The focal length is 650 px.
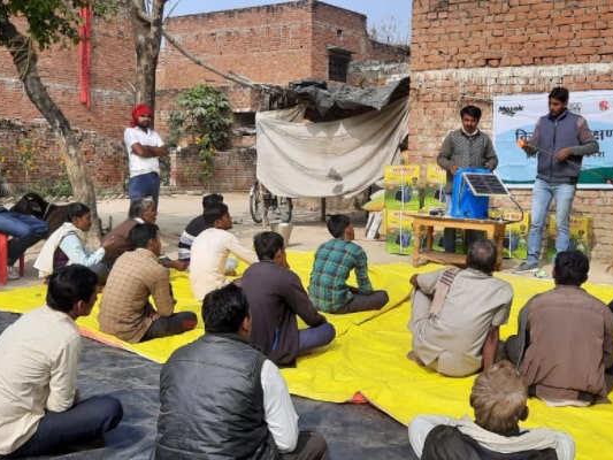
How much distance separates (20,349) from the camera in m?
2.73

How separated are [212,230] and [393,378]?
2.21 meters

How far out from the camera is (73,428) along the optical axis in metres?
2.95

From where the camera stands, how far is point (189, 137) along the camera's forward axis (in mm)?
23067

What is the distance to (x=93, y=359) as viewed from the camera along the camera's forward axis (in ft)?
14.4

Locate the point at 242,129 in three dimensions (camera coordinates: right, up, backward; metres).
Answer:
(-2.33, 3.64, -23.51)

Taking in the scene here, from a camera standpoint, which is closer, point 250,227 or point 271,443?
point 271,443

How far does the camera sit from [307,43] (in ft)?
87.1

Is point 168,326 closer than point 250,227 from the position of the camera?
Yes

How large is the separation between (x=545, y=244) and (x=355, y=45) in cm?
2215

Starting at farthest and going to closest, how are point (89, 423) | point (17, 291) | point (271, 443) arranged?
point (17, 291) → point (89, 423) → point (271, 443)

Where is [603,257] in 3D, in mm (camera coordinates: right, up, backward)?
(3667, -334, -7857)

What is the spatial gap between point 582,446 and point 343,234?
255cm

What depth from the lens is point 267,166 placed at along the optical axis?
1138cm

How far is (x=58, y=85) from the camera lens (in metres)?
21.5

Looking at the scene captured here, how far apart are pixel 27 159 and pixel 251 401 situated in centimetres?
1784

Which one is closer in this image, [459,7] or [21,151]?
[459,7]

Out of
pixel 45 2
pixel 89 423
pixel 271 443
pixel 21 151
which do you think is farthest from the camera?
pixel 21 151

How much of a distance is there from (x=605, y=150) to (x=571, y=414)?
17.7ft

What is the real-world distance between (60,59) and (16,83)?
1752mm

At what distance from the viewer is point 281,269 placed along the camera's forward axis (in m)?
4.02

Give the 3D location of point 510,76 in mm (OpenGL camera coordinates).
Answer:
(2659, 2006, -8349)

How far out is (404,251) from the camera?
27.8 feet
